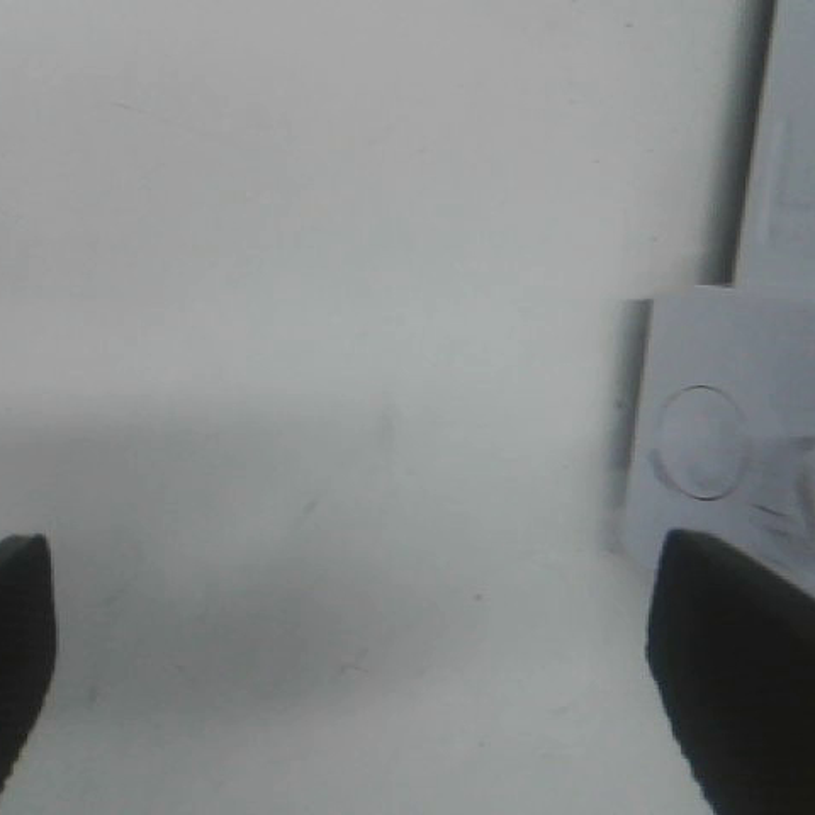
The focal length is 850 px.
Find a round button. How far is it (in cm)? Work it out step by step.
Pixel: (700, 432)
Edges: (702, 386), (702, 500)
Size in pixels = 500 - 386 = 114 px
Actual size ≈ 3.7 cm
Distance = focal length × actual size / size in pixels = 850 × 3.7 / 114 = 27.6 cm
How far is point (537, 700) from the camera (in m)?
0.320
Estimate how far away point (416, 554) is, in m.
0.287
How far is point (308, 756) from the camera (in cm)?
28.4
